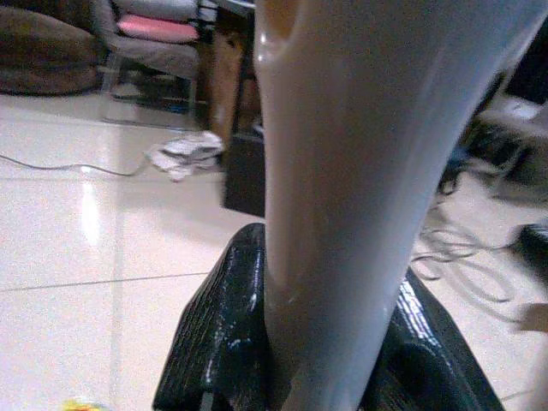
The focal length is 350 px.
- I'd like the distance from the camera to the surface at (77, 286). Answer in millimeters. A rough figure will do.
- 881 mm
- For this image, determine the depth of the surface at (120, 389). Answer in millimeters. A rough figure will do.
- 710 mm
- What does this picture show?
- A large, smooth, pale gray object fills the foreground in front of glossy black gripper parts, with a tiled floor, chairs, cables and a crumpled cloth-like item behind it.
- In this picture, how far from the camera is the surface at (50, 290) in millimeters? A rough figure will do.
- 855 mm
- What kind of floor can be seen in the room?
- Shiny, light-colored tiles
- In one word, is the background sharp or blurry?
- Blurry
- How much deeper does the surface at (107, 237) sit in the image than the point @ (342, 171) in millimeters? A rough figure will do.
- 983 mm
